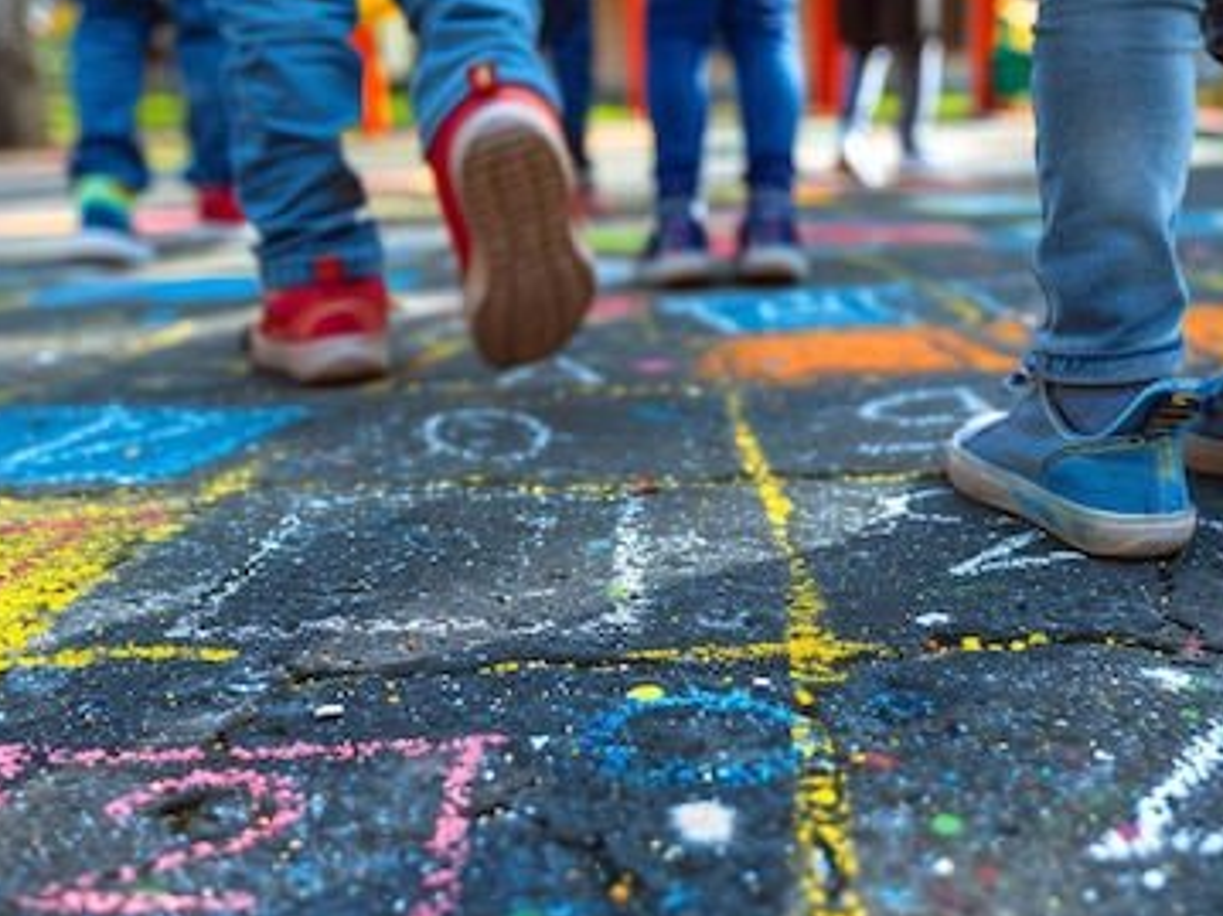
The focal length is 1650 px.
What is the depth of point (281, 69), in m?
1.132
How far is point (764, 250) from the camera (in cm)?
159.7
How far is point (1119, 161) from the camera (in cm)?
78.3
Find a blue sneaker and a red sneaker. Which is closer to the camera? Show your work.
Blue sneaker: at (1085, 471), depth ≈ 80.0 cm
Red sneaker: at (512, 223), depth ≈ 101.5 cm
Compare the depths: 80.0 < 101.5
Closer to the camera: blue sneaker
